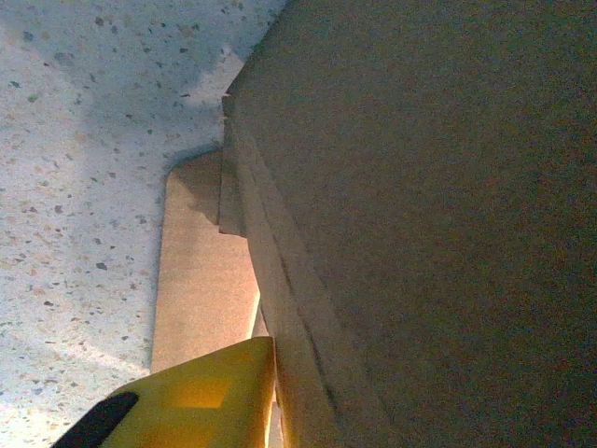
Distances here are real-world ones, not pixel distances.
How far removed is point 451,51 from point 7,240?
16.0 cm

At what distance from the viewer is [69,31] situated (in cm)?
11.4

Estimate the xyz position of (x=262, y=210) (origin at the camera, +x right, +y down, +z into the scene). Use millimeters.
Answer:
(-9, -3, 92)

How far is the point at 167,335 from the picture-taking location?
0.573ft

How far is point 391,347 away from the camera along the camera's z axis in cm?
4.9

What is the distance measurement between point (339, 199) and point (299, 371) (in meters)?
0.035

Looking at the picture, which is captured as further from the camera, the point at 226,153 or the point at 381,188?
the point at 226,153

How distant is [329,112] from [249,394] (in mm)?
60

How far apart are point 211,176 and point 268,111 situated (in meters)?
0.052

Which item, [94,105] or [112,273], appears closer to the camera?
[94,105]

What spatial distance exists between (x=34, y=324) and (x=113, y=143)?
0.088 meters

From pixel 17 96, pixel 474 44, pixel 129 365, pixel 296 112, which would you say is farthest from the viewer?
pixel 129 365

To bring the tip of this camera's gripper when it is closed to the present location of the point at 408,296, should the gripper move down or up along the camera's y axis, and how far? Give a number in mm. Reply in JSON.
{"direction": "up", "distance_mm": 24}

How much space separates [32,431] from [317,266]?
0.654ft

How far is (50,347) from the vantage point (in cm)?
16.1

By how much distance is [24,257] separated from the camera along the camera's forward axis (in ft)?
0.461

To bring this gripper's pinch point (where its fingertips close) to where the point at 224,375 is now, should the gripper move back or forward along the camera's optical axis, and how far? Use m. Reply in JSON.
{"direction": "back", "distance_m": 0.023}

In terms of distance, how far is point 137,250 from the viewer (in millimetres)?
153

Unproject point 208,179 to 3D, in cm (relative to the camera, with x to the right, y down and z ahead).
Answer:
(-3.6, -1.8, 14.7)

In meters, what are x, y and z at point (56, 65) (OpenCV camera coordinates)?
(-0.079, -0.051, 0.117)

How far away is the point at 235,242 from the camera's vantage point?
163 millimetres

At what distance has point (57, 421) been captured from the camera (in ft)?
0.588

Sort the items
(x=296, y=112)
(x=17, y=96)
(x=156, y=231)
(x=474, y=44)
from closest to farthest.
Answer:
1. (x=474, y=44)
2. (x=296, y=112)
3. (x=17, y=96)
4. (x=156, y=231)

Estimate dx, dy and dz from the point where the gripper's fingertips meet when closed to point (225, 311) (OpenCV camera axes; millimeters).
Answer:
(-37, 9, 85)

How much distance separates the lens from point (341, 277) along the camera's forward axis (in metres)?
0.060

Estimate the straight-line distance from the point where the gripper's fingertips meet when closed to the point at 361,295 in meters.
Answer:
0.044
